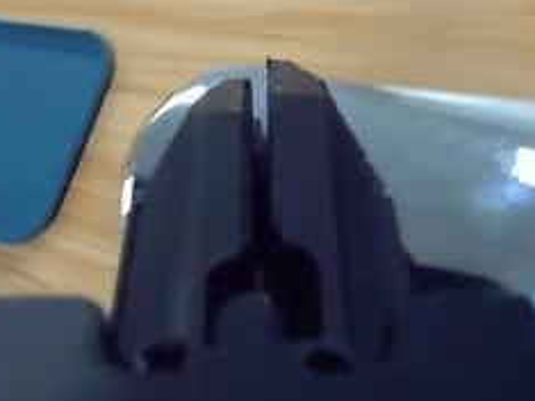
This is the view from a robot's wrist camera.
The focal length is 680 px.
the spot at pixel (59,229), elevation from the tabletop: 0 mm
